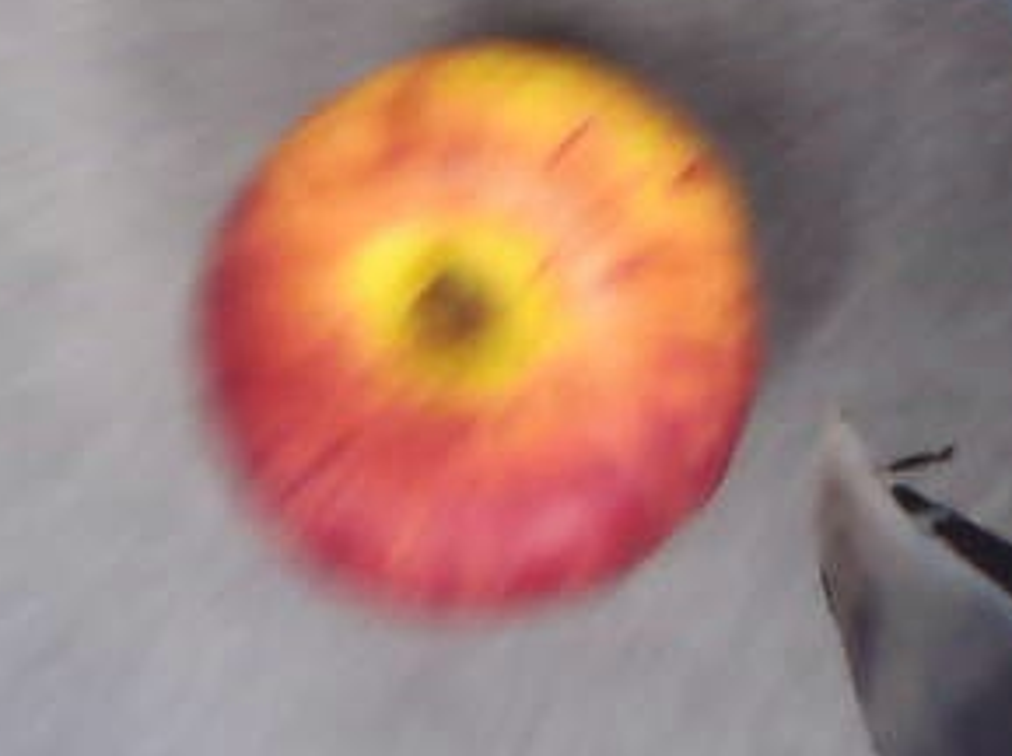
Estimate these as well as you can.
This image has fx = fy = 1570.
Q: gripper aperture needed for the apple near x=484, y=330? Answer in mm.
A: 66 mm.
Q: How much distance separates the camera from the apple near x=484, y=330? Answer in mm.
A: 184 mm.
